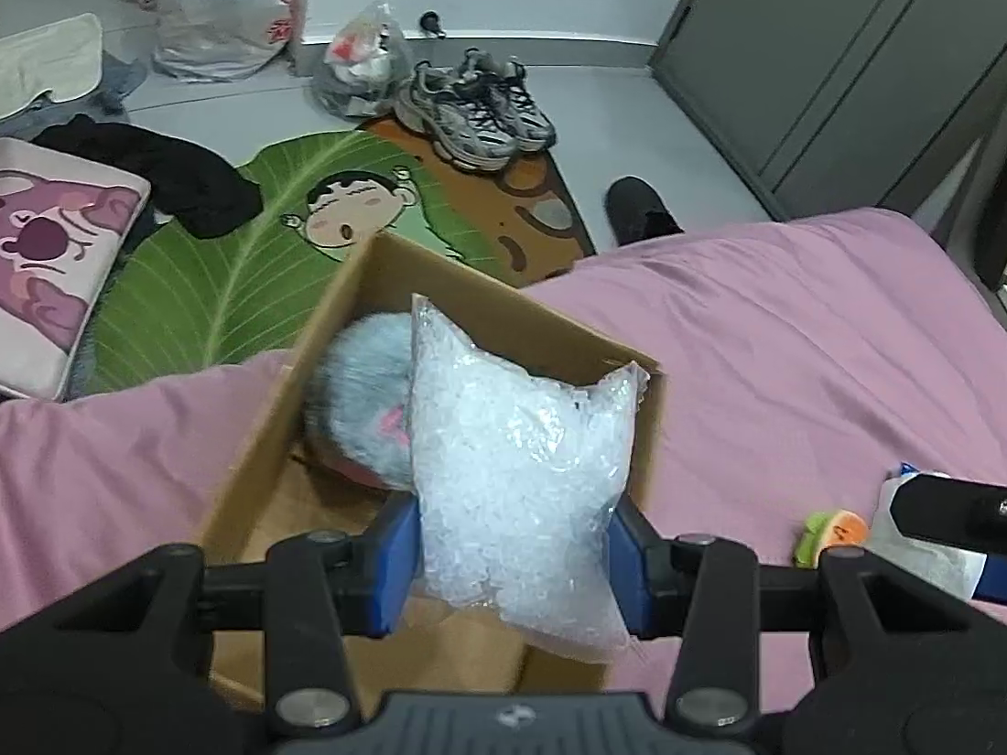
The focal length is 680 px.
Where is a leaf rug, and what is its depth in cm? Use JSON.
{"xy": [228, 276], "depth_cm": 89.0}
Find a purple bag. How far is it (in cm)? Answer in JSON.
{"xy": [17, 267], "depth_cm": 67.4}
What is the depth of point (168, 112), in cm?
103.7
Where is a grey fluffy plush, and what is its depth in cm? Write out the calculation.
Location: (361, 409)
Edges: (357, 321), (357, 481)
Apparent span = 481 - 321 = 160 px
Physical span ~ 6.7 cm
Depth = focal length * physical span / apparent span = 680 * 6.7 / 160 = 28.5 cm
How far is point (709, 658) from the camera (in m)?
0.069
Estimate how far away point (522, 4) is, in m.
1.301
